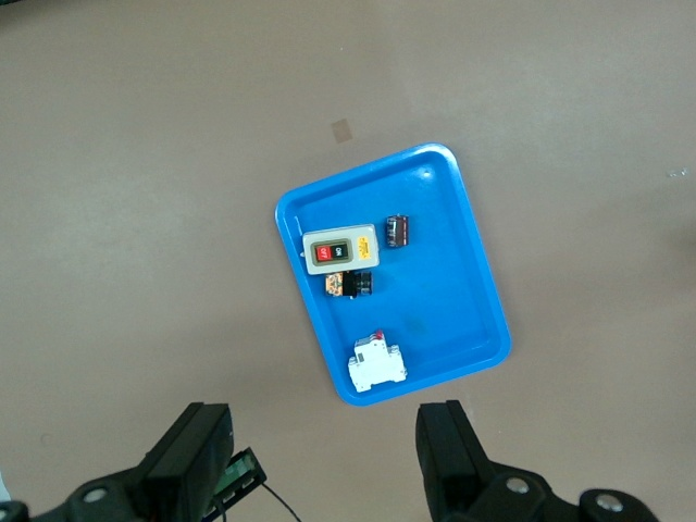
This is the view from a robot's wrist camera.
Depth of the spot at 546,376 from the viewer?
633mm
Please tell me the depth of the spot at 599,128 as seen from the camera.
583mm
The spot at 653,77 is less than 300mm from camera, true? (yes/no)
No
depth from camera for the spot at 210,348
651mm
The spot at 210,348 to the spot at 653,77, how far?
743mm
